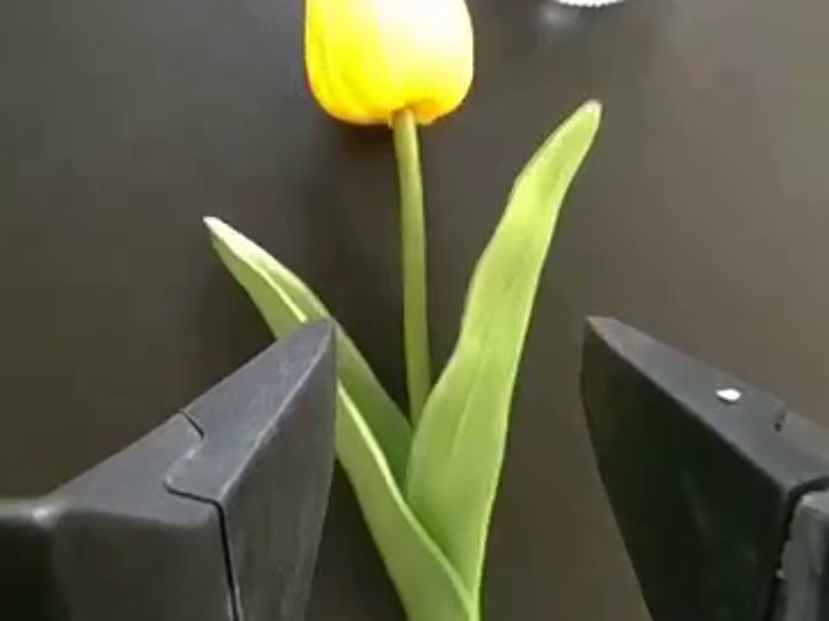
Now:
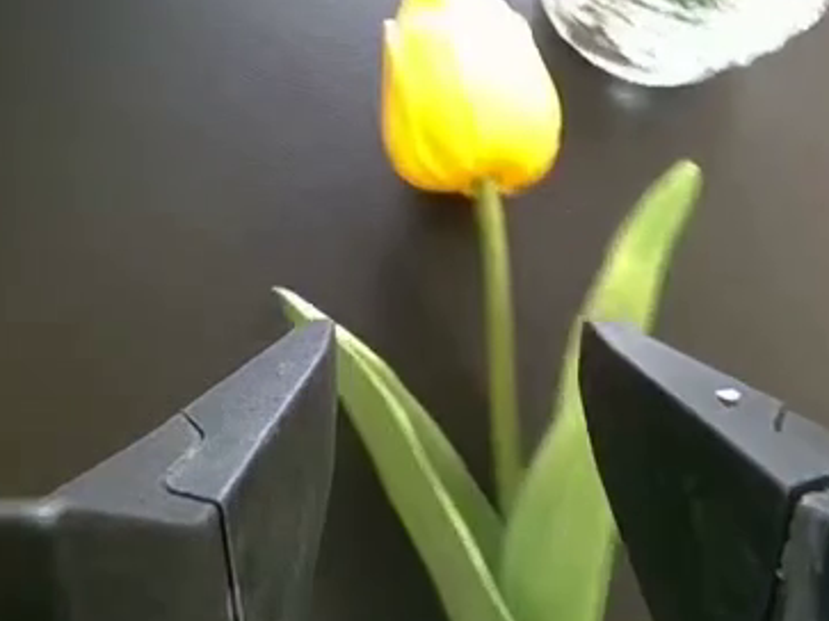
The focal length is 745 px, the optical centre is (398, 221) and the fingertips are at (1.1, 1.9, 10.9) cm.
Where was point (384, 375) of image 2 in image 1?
[307, 302]
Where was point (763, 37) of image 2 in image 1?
out of view
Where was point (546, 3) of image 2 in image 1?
out of view
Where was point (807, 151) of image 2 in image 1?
[726, 72]
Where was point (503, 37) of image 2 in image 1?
out of view
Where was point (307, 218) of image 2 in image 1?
[232, 144]
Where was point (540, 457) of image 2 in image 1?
[444, 377]
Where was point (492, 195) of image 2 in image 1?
[408, 126]
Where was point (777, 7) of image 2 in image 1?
out of view
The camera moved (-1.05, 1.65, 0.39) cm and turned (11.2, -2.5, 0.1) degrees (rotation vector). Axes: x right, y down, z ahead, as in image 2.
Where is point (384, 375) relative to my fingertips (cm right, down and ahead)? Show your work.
Match in image 1: (307, 302)
Lens distortion: small
With the camera's turn undone = (307, 302) rotated by (-11.2, 2.5, -0.1) degrees = (337, 454)
Shift in y = 454 - 375 = 79 px
Pixels from centre = 454 - 221 = 233 px
Depth = (focal length * move down - pixels from centre * move ahead) / shift = (745 * 1.65 - 233 * 0.39) / 79 = (1229.25 - 90.87) / 79 = 1138.38 / 79 = 14.4 cm
Right of the camera = (x - centre x) * depth / focal length = (384 - 398) * 14.4 / 745 = -0.3 cm
Down from the camera = (y - centre y) * depth / focal length = (375 - 221) * 14.4 / 745 = 3.0 cm
From the fingertips = (right, down, depth) - fingertips = (-0.3, 3.0, 14.4) - (1.1, 1.9, 10.9) = (-1.4, 1.1, 3.5) cm
Between the fingers? no
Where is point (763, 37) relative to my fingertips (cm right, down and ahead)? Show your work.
Match in image 1: out of view, so can't triangulate
Estimated depth ≈ 16.7 cm
Right of the camera = (x - centre x) * depth / focal length = (763 - 398) * 16.7 / 745 = 8.2 cm
Down from the camera = (y - centre y) * depth / focal length = (37 - 221) * 16.7 / 745 = -4.1 cm
From the fingertips = (right, down, depth) - fingertips = (8.2, -4.1, 16.7) - (1.1, 1.9, 10.9) = (7.1, -6.0, 5.8) cm
Between the fingers? no
